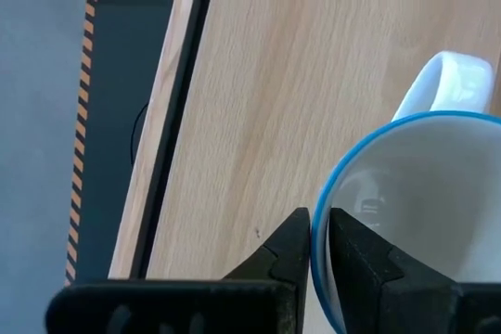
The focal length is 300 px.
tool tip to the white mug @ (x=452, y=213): 2.4 inches.
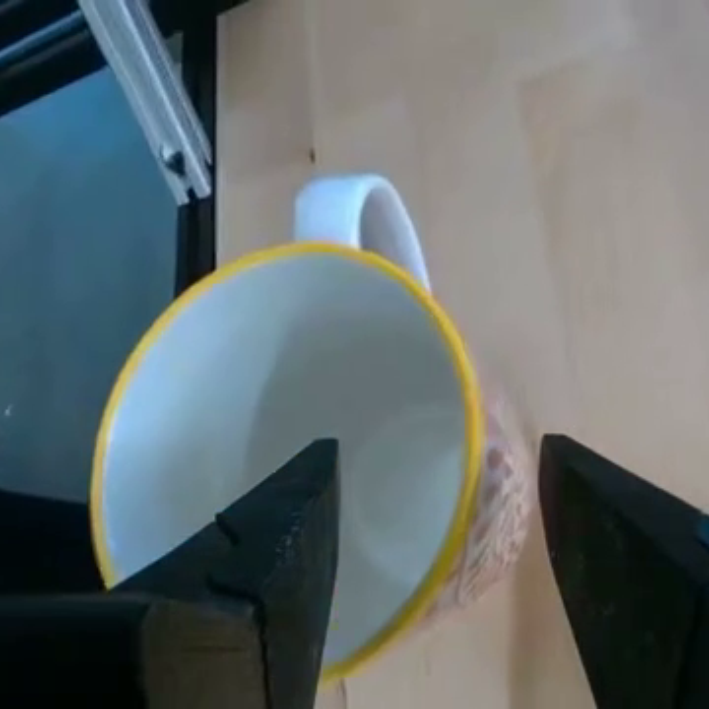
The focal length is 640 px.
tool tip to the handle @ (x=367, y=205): 2.6 inches.
